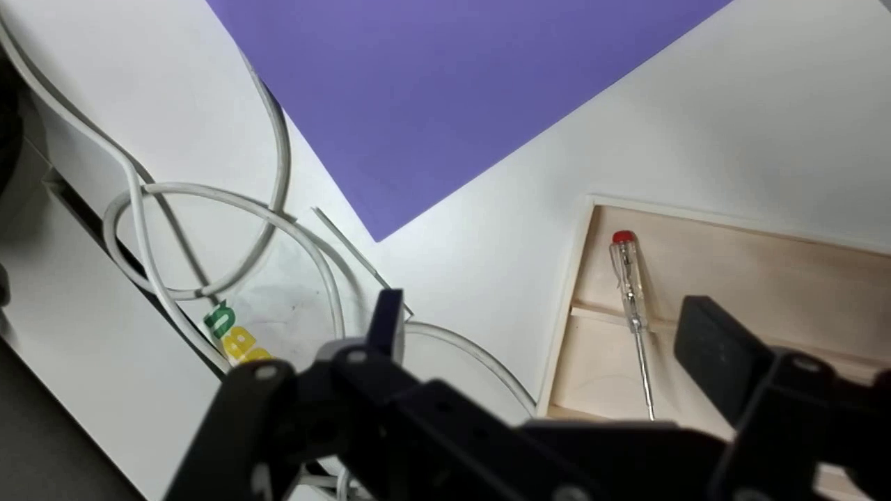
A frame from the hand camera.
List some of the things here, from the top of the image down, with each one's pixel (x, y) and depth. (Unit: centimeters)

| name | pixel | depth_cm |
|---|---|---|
| purple paper sheet | [404, 104] | 41.3 |
| screwdriver with red cap | [624, 255] | 40.1 |
| wooden tray | [830, 301] | 38.1 |
| white plastic bag | [282, 309] | 45.9 |
| white cable | [456, 339] | 43.3 |
| white cable | [308, 479] | 48.5 |

